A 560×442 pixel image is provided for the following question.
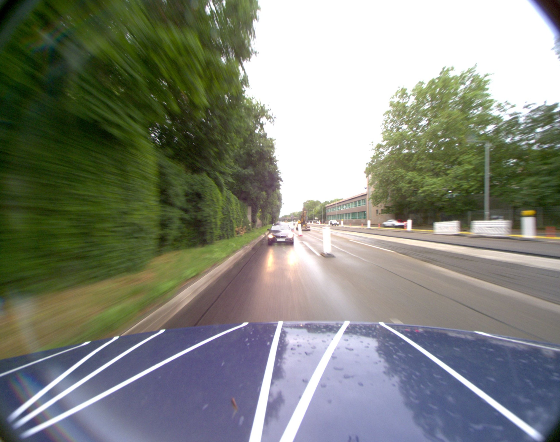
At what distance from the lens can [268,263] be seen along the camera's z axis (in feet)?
26.1

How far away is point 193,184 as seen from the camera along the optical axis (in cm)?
1115

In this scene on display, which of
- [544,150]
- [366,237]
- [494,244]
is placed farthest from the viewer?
[544,150]

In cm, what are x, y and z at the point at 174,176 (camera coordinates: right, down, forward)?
(-497, -218, 918)

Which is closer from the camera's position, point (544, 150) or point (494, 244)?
point (494, 244)

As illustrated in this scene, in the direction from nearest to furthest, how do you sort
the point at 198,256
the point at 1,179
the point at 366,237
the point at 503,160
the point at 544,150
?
the point at 1,179 → the point at 198,256 → the point at 366,237 → the point at 544,150 → the point at 503,160

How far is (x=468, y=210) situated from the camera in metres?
28.5

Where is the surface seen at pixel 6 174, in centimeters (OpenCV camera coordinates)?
(-474, -85, 339)

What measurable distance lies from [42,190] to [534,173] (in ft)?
127

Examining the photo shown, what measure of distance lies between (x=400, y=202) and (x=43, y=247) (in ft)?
156

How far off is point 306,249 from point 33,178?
409 inches

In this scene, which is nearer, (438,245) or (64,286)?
(64,286)

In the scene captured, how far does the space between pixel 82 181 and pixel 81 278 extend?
2.07 meters

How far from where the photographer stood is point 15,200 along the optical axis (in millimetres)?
3404

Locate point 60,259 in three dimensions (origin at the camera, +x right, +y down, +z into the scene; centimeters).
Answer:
(-433, 71, 385)

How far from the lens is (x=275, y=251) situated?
11.2 m

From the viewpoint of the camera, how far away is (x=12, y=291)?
11.5ft

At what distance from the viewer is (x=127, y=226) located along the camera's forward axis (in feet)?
16.8

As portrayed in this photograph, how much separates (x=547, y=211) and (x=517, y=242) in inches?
808

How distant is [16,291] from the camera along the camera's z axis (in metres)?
3.55

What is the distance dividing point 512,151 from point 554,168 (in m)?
6.53

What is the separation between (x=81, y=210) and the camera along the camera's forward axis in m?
4.18

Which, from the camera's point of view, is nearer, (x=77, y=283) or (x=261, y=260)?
(x=77, y=283)
